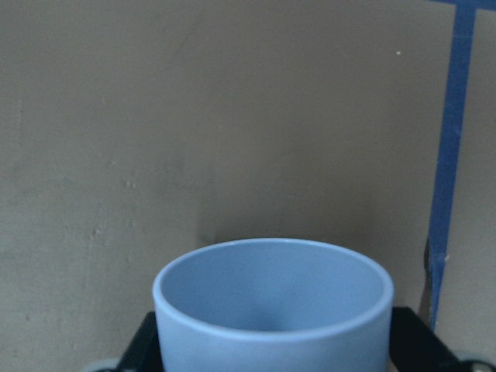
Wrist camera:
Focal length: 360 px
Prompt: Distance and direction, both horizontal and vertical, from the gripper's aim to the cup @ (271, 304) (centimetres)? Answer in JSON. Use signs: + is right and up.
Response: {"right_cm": -0.2, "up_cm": 0.8}

